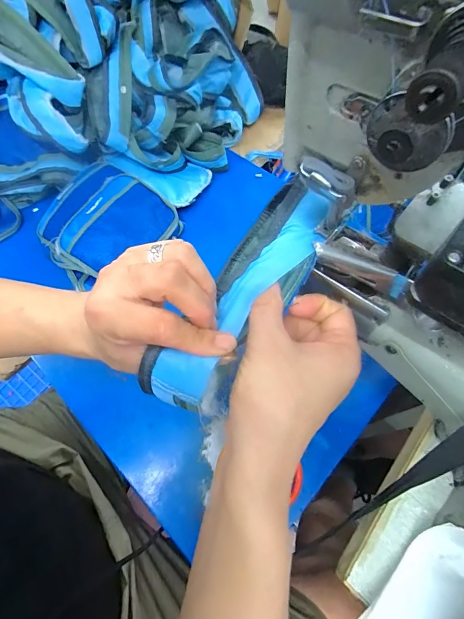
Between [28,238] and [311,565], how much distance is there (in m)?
0.795

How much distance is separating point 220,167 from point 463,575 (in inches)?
27.23

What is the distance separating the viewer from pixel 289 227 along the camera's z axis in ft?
0.854

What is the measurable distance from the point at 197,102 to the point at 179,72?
0.242 ft

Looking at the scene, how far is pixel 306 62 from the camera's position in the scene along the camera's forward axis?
0.470 ft

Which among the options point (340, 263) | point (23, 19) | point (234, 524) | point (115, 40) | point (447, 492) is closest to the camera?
point (234, 524)

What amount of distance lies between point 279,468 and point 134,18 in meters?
0.849

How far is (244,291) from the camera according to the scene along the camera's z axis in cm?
22.8

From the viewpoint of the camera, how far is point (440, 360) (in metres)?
0.232

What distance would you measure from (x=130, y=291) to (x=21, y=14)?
615 mm

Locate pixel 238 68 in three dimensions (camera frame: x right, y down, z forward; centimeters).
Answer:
(1.4, -53.0, 71.5)

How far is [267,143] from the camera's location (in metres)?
0.749

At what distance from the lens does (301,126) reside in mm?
171

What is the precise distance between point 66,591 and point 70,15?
800 millimetres

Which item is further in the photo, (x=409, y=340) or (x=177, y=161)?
(x=177, y=161)

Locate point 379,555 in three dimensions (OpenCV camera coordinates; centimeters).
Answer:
(14.2, 23.6, 31.2)

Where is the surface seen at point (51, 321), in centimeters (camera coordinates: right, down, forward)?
(-14.9, 1.0, 26.8)

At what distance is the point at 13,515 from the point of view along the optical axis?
0.884 ft

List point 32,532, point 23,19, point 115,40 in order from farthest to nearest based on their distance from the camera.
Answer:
point 115,40 → point 23,19 → point 32,532

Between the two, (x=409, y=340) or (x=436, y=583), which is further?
(x=436, y=583)

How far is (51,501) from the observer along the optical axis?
331mm

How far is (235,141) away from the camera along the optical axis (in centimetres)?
72.9
